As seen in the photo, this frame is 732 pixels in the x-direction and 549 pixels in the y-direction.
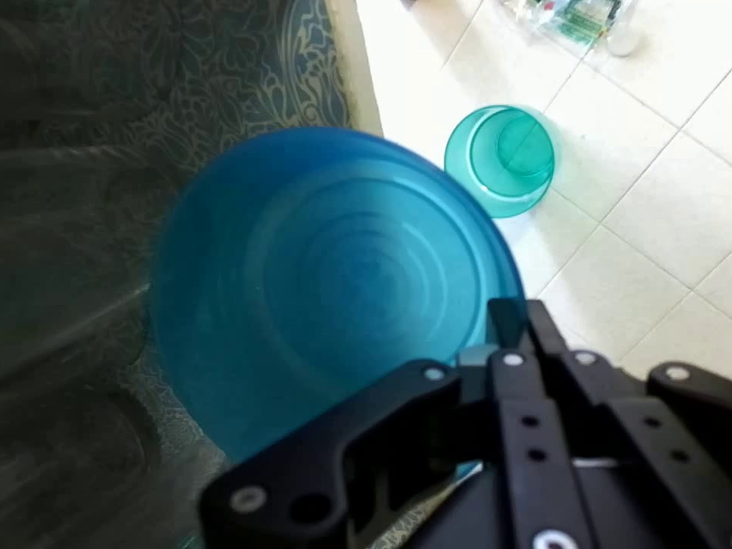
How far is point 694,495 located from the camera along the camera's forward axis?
0.243 feet

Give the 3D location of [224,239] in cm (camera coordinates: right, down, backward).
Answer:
(-4.7, -1.2, -19.0)

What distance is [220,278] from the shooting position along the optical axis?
194 millimetres

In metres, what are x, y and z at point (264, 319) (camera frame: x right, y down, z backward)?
(-0.035, 0.016, -0.198)

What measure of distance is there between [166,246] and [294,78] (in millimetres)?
85

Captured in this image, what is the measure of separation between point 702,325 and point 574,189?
18.3 cm

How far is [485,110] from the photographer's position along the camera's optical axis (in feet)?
1.418

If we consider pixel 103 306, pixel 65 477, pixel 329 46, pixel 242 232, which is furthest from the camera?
pixel 65 477

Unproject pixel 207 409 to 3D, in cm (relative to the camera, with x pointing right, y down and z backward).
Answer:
(-5.4, 4.6, -19.5)

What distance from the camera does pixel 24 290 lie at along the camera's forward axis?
0.199 meters

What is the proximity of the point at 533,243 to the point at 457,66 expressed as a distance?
0.192m

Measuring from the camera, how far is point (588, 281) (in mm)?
556

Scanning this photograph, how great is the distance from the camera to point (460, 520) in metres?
0.083

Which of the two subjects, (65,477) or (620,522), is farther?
(65,477)

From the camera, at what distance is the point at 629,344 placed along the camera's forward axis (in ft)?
1.834

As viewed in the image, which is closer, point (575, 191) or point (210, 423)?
point (210, 423)

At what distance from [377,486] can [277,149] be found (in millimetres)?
112

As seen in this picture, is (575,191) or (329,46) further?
(575,191)

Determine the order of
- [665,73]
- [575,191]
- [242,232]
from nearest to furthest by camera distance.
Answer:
[242,232] → [665,73] → [575,191]

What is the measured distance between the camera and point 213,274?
19.4 centimetres

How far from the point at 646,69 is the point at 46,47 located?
1.488 feet

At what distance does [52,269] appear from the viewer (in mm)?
211

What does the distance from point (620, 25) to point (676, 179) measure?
0.480ft
